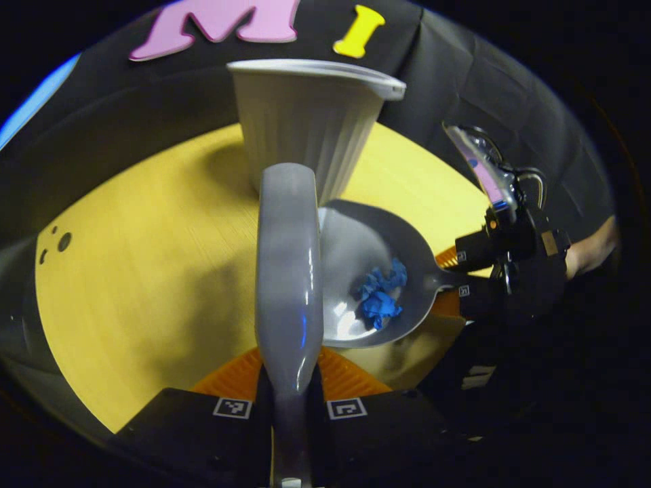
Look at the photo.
| lens-to-spot at pixel column 345, row 153 distance | 244 millimeters |
| the grey broom at column 287, row 271 camera distance | 110 millimeters |
| the bin at column 306, row 122 camera depth | 186 millimeters |
| the round yellow desktop at column 143, row 271 distance from lens | 235 millimeters |
| depth of the spot at pixel column 146, row 136 | 293 millimeters |
| estimated 3D distance, the spot at pixel column 146, row 136 to the bin at column 306, row 122 | 401 millimeters |
| the spot at pixel column 320, row 362 depth value | 109 millimeters |
| the spot at pixel column 285, row 234 depth value | 119 millimeters |
